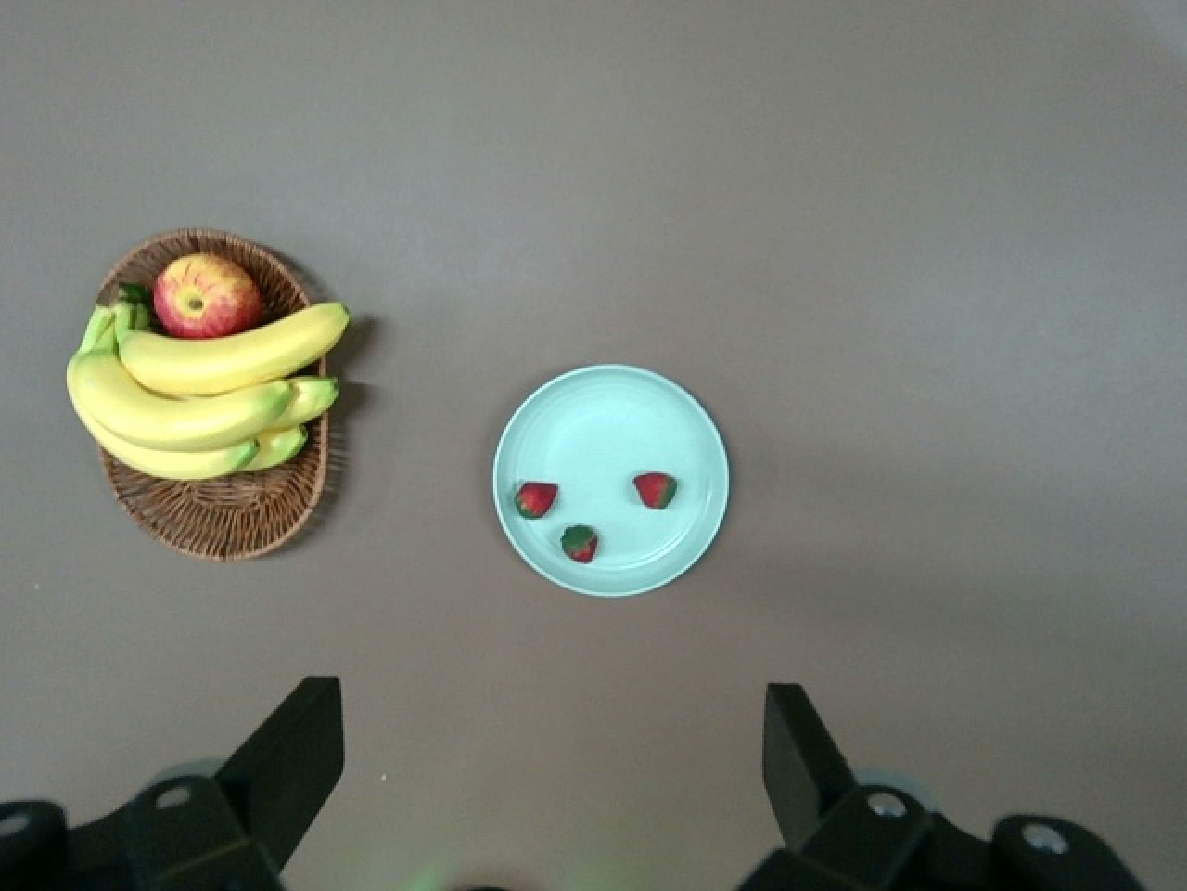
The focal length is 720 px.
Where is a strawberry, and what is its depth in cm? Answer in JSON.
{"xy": [657, 487], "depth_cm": 59.9}
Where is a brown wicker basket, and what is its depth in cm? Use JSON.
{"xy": [242, 515], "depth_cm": 64.5}
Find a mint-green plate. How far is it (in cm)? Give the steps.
Location: (603, 426)
Opposite edges: (494, 480), (727, 480)
Size in pixels = 727 - 494 = 233 px
Physical size ≈ 19.9 cm
Depth = focal length * physical size / size in pixels = 720 * 19.9 / 233 = 61.5 cm
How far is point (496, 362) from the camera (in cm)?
62.3
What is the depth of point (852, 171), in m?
0.58
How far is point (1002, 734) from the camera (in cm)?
65.1
